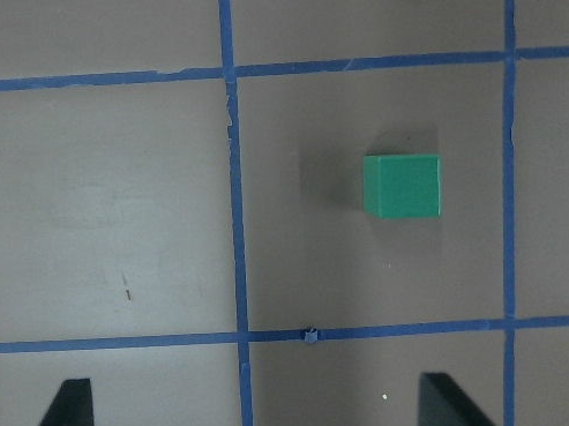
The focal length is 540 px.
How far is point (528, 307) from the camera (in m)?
0.48
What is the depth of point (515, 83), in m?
0.46
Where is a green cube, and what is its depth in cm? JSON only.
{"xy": [403, 188], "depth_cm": 42.3}
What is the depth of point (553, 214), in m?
0.47
